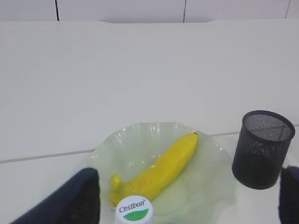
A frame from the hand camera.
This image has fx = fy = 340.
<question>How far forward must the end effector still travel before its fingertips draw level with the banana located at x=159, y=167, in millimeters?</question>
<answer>348 millimeters</answer>
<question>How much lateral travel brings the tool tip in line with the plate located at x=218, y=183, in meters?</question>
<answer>0.048 meters right</answer>
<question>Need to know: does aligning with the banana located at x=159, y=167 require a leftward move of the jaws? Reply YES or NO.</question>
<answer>YES</answer>
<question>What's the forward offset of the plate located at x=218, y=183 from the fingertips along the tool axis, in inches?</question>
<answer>13.5 inches</answer>
